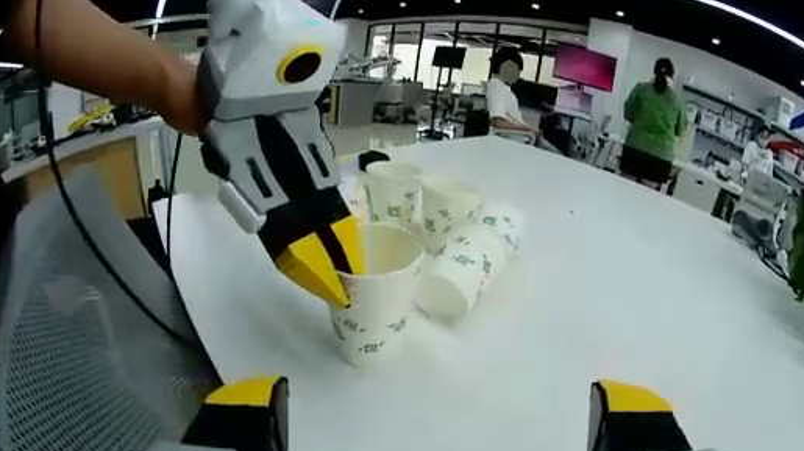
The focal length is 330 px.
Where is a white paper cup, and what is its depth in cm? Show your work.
Pixel: (475, 256)
Edge pixels: (431, 316), (490, 232)
Span in the image = sqrt((490 - 431)**2 + (316 - 232)**2) = 103 px
Real span ~ 10.1 cm
Depth = focal length * real span / span in the image = 330 * 10.1 / 103 = 32.4 cm
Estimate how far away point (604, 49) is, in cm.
406.0
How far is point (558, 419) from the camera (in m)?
0.208
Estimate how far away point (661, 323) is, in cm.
32.2
